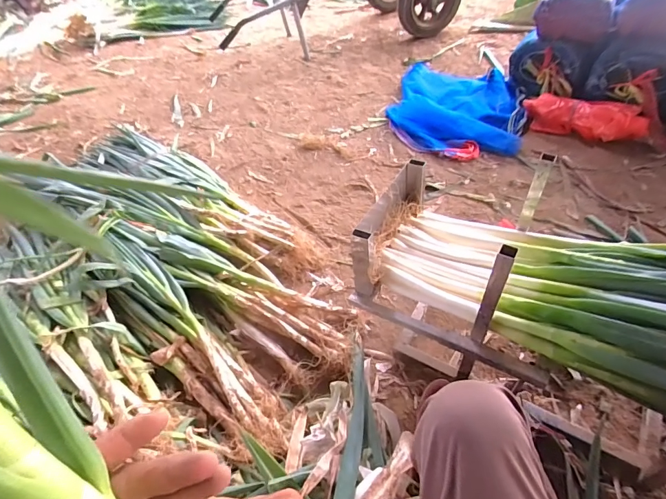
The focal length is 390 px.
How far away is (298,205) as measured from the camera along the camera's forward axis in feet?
4.082

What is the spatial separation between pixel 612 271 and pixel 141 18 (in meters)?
2.598

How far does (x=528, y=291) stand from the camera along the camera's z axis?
0.699m

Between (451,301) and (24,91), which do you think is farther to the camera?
(24,91)

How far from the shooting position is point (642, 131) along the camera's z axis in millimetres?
1133

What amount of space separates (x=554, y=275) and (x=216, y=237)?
79.4cm

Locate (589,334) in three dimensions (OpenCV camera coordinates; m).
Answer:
(0.395, 0.131, 0.603)

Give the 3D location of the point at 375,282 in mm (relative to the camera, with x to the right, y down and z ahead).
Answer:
(83, 64, 771)

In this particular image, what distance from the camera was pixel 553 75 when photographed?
135.1 centimetres

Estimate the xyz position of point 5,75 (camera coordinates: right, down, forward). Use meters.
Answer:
(-1.682, -0.893, 2.015)

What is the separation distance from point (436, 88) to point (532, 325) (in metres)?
1.192

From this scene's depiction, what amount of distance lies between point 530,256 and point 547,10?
1016 millimetres

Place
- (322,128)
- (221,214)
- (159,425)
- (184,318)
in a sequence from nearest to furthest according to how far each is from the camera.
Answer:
1. (159,425)
2. (184,318)
3. (221,214)
4. (322,128)

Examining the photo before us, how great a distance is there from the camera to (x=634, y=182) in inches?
42.22

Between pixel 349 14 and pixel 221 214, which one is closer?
pixel 221 214

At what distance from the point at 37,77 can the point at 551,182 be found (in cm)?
239.5

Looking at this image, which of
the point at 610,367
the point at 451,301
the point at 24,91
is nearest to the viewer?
the point at 610,367

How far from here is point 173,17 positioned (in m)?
2.292

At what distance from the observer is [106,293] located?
883 millimetres

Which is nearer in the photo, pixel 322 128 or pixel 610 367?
pixel 610 367

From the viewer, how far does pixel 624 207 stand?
102.4 centimetres

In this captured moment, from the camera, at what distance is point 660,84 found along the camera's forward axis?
1.150 meters

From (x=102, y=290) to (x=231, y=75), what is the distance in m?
1.380
